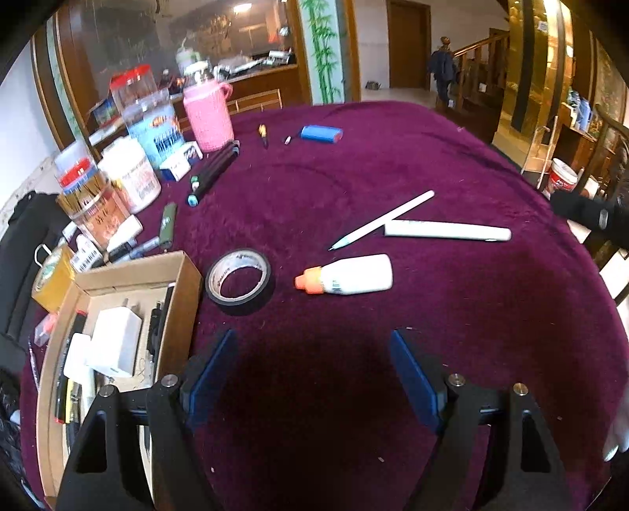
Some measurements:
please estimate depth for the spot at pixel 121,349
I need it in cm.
14.0 cm

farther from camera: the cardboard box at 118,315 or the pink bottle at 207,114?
The pink bottle

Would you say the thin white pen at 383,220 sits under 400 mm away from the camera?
Yep

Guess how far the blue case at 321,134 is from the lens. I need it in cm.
36.7 cm

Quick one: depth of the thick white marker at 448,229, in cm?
20.8 cm

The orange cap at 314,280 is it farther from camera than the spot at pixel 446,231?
Nope

